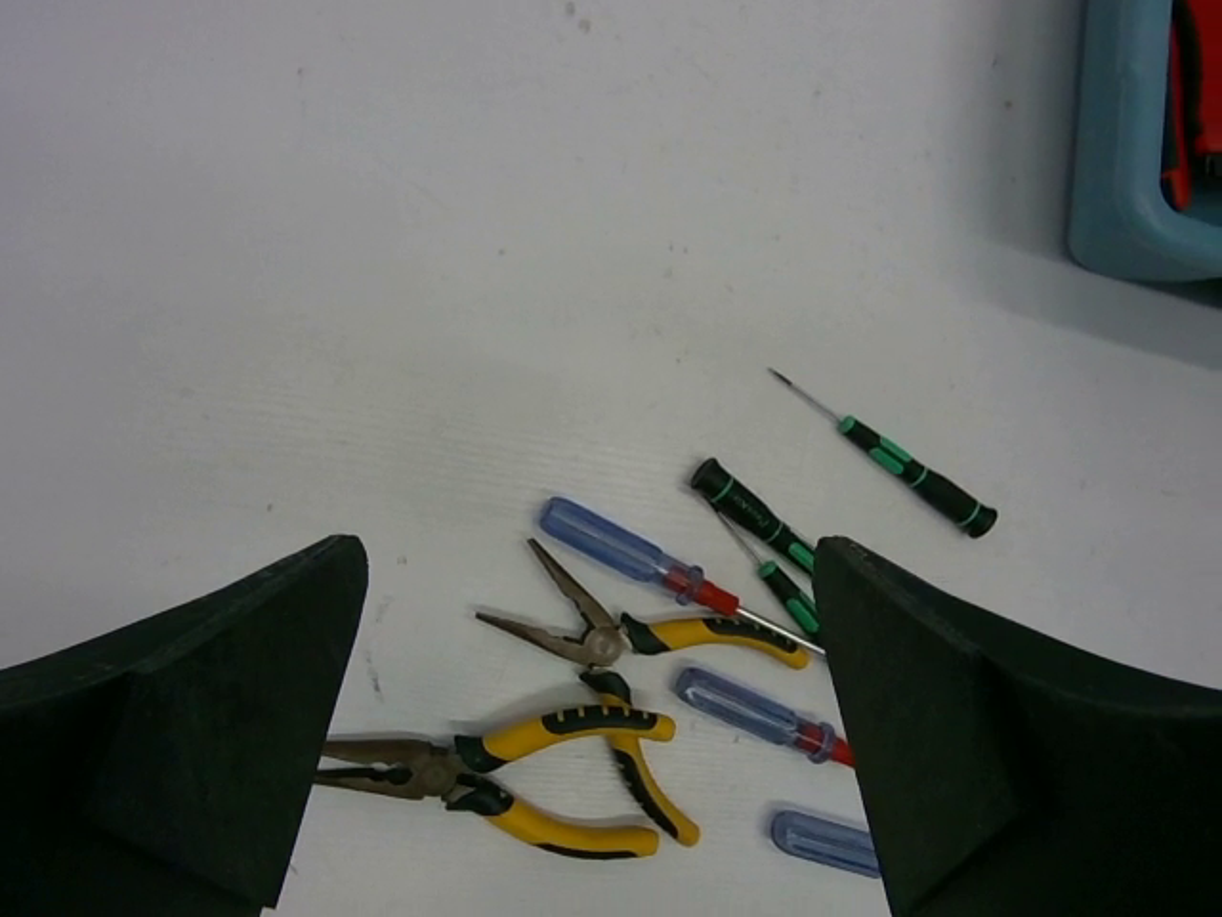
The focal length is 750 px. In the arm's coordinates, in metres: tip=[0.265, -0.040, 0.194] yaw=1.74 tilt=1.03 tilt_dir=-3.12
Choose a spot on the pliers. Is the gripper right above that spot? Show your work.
Pliers: at (405, 768)
Where the gripper would land: (500, 558)
Offset right in the image: about -0.040 m
Offset up in the image: about -0.091 m
Image right, in the arm's axes = (cos(yaw), sin(yaw)) = (cos(1.74), sin(1.74)) = (-0.168, 0.986)
Image up, in the arm's axes = (-sin(yaw), cos(yaw)) = (-0.986, -0.168)
Move = offset right * image right + offset up * image up = -0.040 * (-0.168, 0.986) + (-0.091) * (-0.986, -0.168) = (0.096, -0.024) m
Target = tip + move = (0.265, -0.040) + (0.096, -0.024) = (0.361, -0.064) m
Length of the move = sqrt(0.096^2 + (-0.024)^2) = 0.099 m
Lined up (within 0.02 m)? 0.099 >= 0.02, so no
